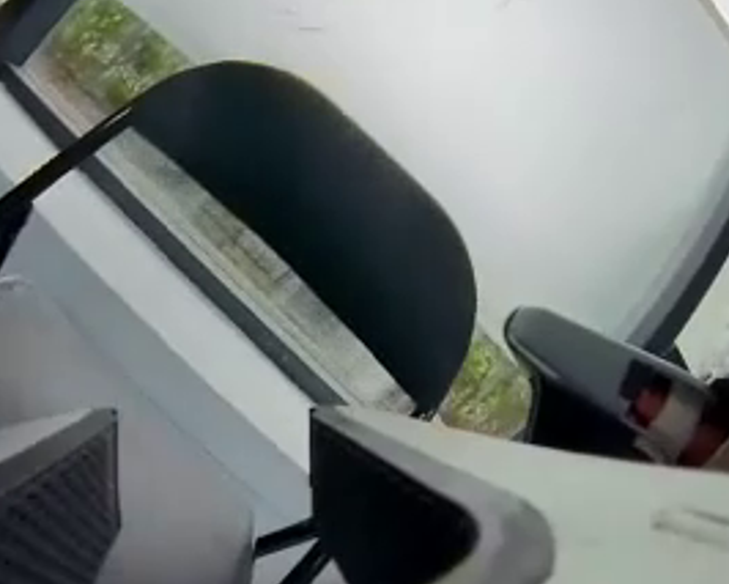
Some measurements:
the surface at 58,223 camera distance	49.4 cm.
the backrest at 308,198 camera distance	39.6 cm.
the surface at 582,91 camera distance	94.0 cm.
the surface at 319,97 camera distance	41.7 cm.
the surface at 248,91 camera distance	37.3 cm.
